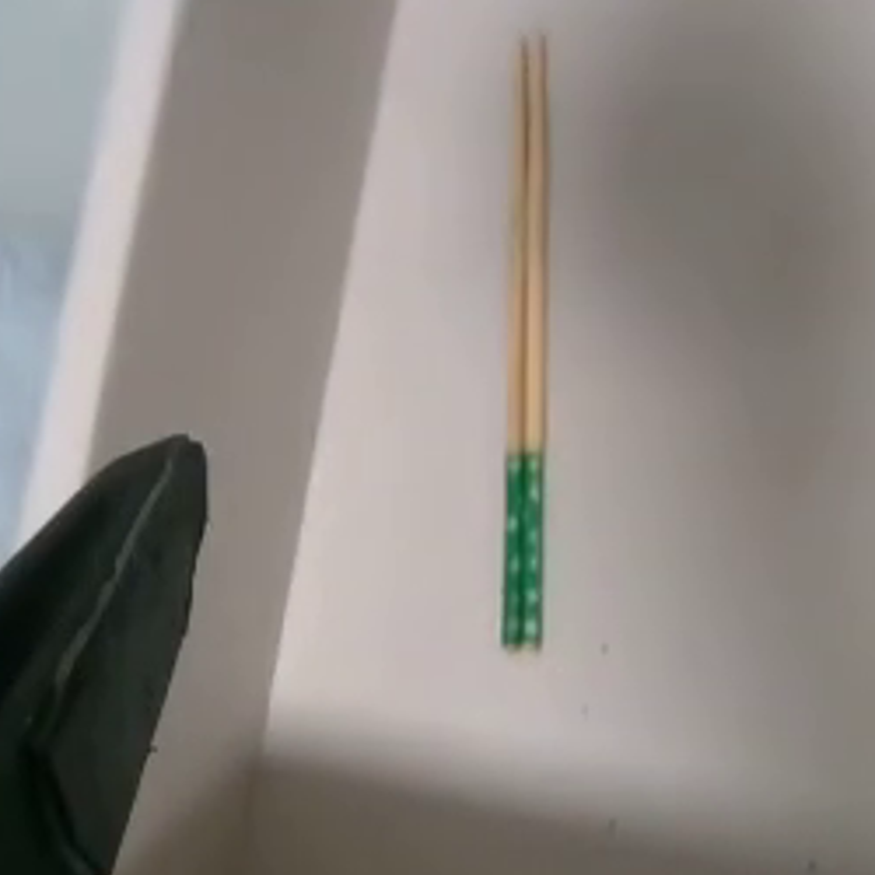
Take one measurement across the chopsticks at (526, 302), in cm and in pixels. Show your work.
Actual span ≈ 23.8 cm
Opposite edges: (521, 649), (531, 40)
Apparent span = √((531 - 521)² + (649 - 40)²) = 609 px
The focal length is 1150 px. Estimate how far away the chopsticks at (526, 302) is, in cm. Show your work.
Depth = focal length × actual span / apparent span = 1150 × 23.8 / 609 = 44.9 cm
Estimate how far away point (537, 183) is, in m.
0.45
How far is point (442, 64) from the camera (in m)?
0.46
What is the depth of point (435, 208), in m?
0.46
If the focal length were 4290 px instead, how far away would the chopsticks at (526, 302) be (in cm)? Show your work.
Depth = focal length × actual span / apparent span = 4290 × 23.8 / 609 = 167.7 cm
